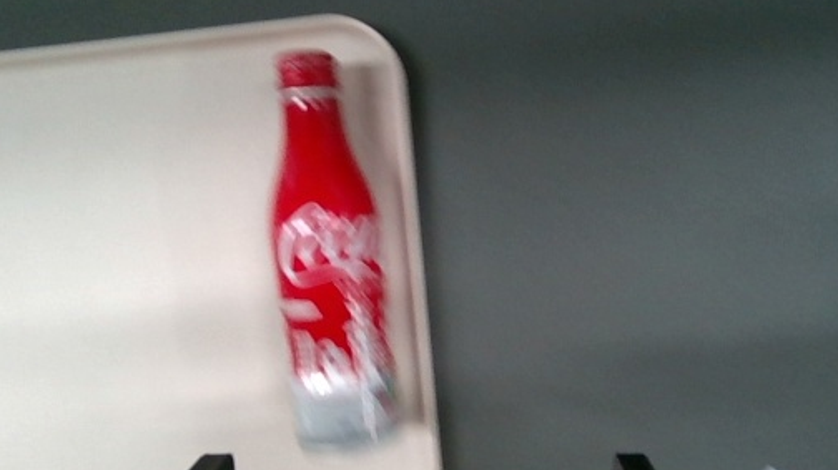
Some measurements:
Tell me whether the bottle needs to go down or up in the image to reach the tray at (102, 336). -> down
For the tray at (102, 336), the stationary target, which direction must the bottle be moved horizontally in the image? -> left
Assess: is the bottle narrow enough for a finger spread of 3 centimeters? Return a boolean. -> false
